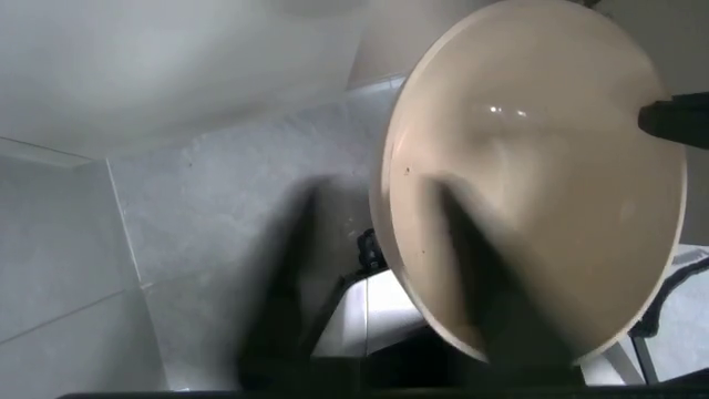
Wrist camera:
Give me the depth of the point at (204, 94). Give it in centimeters. Return JSON.
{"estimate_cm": 39.8}
The point at (521, 41) is how far from the camera in centimeters? Return JSON.
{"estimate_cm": 13.8}
the point at (26, 284) further than 76 cm from cam
Return JSON.
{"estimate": false}
The point at (14, 293) and the point at (522, 104): which one is nearer to the camera? Return JSON.
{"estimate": "point at (522, 104)"}
Distance of the point at (232, 143) from the lens in centimeters? Return JSON.
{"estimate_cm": 67.2}
What depth does the camera see the point at (237, 275) at in centimeters? Return JSON.
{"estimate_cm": 69.6}
What is the distance between the point at (14, 293) and the point at (204, 94), measured point to point in centimeters? Return JSON.
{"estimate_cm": 29.6}
